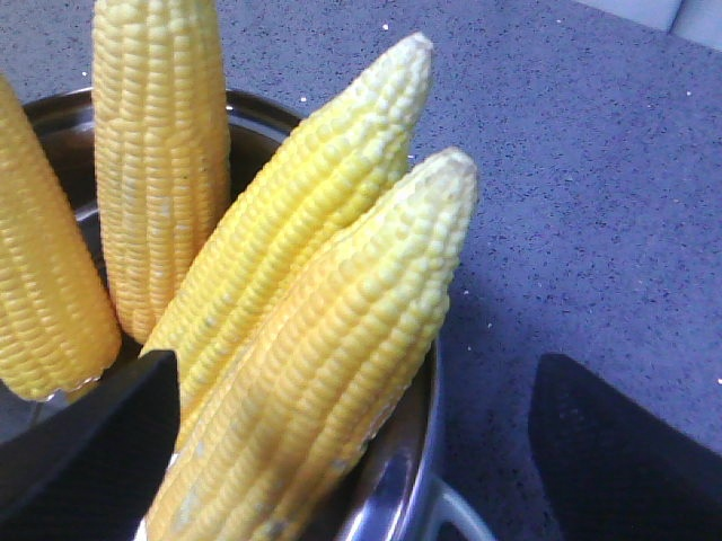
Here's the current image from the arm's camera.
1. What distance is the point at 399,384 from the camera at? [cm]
About 15.0 centimetres from the camera.
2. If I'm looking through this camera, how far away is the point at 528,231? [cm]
Approximately 35.8 centimetres.
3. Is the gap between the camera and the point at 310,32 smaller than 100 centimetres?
yes
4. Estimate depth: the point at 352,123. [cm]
I'd estimate 15.5 centimetres.
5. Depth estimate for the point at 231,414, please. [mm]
Looks like 163 millimetres.
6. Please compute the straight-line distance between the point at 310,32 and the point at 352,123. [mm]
About 351 millimetres apart.
